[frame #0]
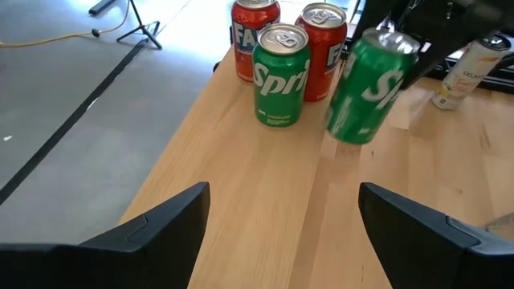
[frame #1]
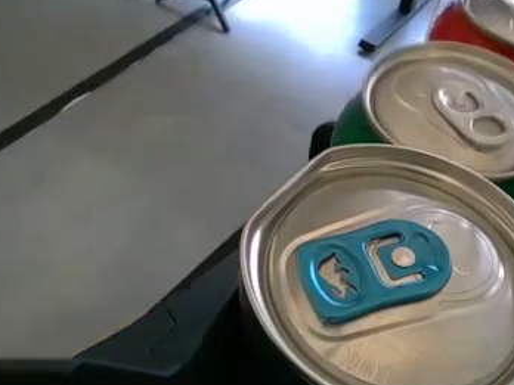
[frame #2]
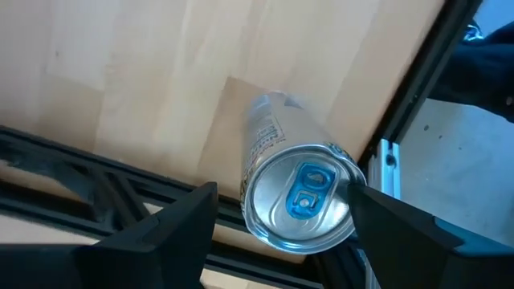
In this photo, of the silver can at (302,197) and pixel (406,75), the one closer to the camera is the silver can at (302,197).
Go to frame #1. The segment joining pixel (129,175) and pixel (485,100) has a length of 148.9 cm.
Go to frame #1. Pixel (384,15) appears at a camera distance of 217.2 cm.
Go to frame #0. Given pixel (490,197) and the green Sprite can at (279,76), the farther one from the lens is pixel (490,197).
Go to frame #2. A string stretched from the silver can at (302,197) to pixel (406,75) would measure 18.4 cm.
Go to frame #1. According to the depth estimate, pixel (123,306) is 126.1 cm from the camera.
